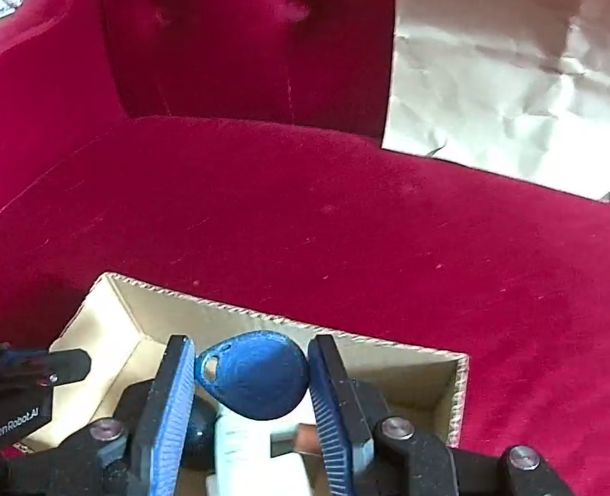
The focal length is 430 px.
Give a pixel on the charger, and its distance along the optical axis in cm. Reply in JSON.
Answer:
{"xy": [261, 493], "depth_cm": 18.6}

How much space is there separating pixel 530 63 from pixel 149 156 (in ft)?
1.367

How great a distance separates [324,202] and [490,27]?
9.06 inches

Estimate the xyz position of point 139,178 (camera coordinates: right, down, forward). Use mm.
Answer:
(-175, -74, 429)

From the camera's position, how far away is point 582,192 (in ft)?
1.179

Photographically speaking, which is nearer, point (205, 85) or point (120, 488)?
point (120, 488)

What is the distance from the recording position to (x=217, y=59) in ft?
1.573

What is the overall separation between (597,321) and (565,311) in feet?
0.097

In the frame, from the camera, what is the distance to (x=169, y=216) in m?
0.379

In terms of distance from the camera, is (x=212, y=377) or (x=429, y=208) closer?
(x=212, y=377)

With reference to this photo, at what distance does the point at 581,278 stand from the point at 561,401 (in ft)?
0.357

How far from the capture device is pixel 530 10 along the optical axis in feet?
0.991

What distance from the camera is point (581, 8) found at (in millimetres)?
274

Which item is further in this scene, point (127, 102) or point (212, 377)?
point (127, 102)

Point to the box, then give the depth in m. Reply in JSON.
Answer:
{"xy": [114, 333], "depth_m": 0.256}

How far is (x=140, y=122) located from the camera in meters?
0.529

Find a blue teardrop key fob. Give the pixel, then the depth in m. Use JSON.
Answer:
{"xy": [257, 378], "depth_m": 0.110}

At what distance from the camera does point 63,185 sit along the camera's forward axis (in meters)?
0.439

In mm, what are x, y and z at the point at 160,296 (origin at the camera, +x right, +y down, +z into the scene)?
(-82, 28, 236)

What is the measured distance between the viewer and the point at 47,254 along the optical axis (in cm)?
35.6
